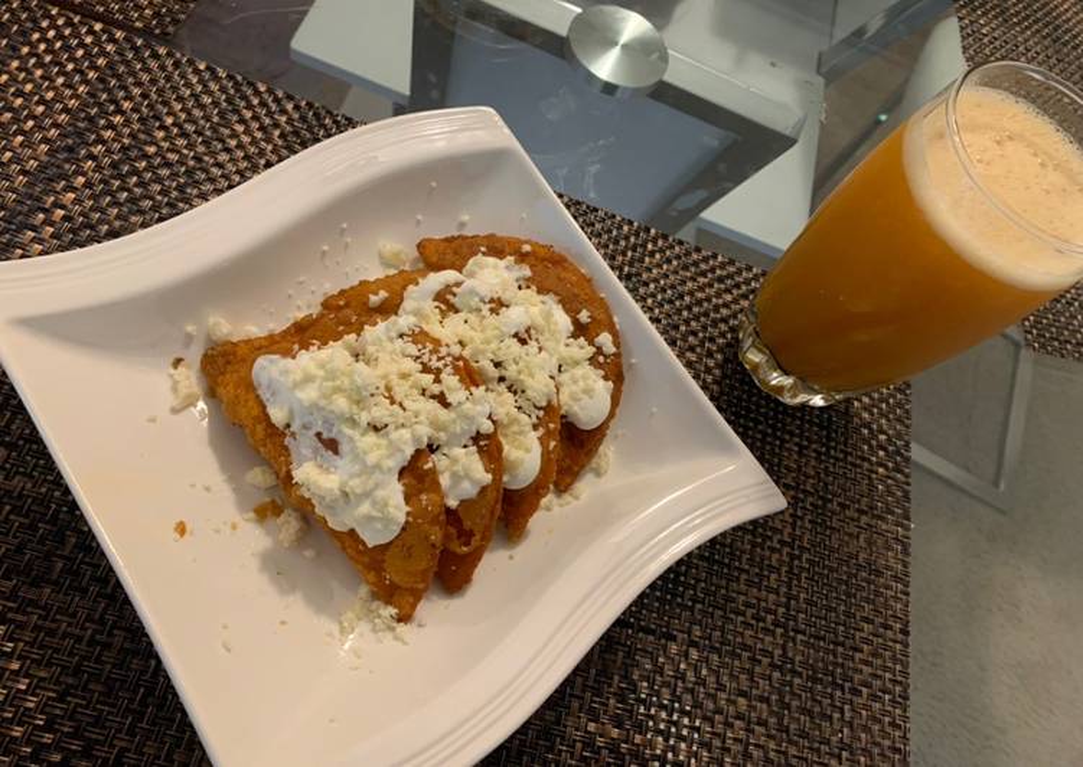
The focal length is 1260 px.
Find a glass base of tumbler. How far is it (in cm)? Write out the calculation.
Location: (775, 371)
Endpoints: (740, 335), (821, 407)
Size in pixels = √((821 − 740)² + (407 − 335)²) = 108 px
True size ≈ 5.2 cm
Distance = focal length × true size / size in pixels = 1260 × 5.2 / 108 = 60.7 cm
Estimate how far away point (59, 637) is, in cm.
47.2
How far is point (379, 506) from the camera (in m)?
0.465
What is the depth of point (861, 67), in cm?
76.4
